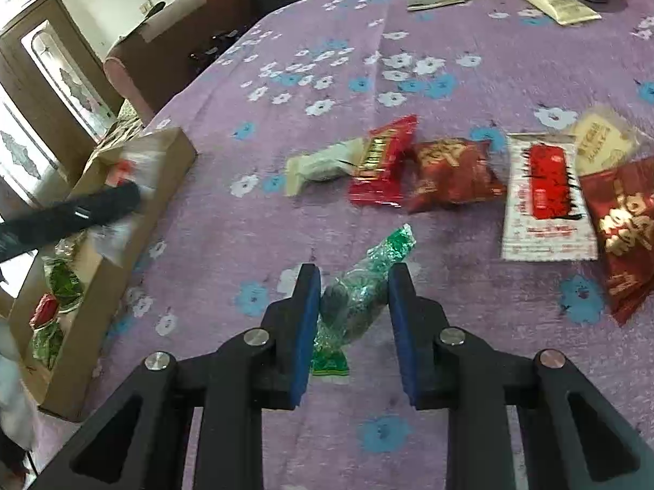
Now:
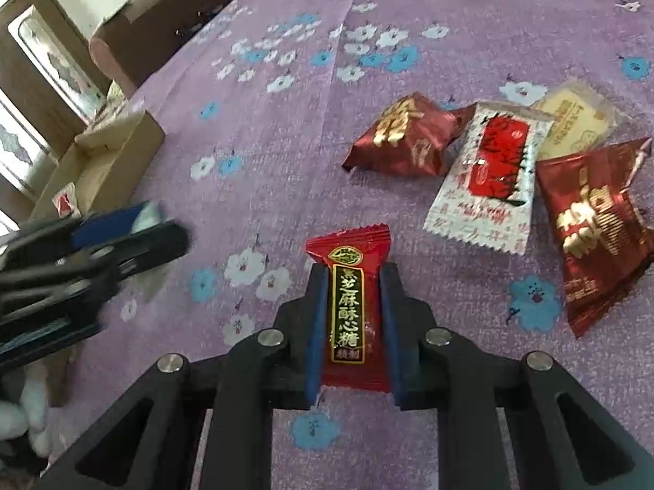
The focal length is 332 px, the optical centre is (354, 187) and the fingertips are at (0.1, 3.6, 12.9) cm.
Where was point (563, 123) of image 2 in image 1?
[594, 143]
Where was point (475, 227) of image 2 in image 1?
[548, 246]
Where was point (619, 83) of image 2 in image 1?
[638, 107]
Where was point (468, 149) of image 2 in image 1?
[520, 179]
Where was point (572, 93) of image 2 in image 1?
[599, 117]
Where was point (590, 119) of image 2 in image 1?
[617, 140]
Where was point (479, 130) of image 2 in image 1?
[523, 161]
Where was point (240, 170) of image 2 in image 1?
[286, 188]
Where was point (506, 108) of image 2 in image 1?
[540, 137]
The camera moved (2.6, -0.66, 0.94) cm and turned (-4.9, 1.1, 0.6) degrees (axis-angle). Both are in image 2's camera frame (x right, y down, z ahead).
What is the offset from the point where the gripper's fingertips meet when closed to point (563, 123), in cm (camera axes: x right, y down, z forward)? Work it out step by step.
Match in image 1: (594, 143)
Lens distortion: too large to triangulate
Depth ~ 13.1 cm
Right of the camera ~ 9.7 cm
Down from the camera ~ -3.0 cm
Offset = (right, down, depth) - fingertips = (9.7, -3.0, 13.1) - (0.1, 3.6, 12.9) = (9.6, -6.6, 0.2) cm
Between the fingers? no
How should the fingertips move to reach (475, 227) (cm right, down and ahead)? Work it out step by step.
Match in image 1: (548, 246)
Lens distortion: too large to triangulate
Depth ~ 11.0 cm
Right of the camera ~ 4.2 cm
Down from the camera ~ 1.4 cm
Offset = (right, down, depth) - fingertips = (4.2, 1.4, 11.0) - (0.1, 3.6, 12.9) = (4.1, -2.2, -1.9) cm
Between the fingers? no
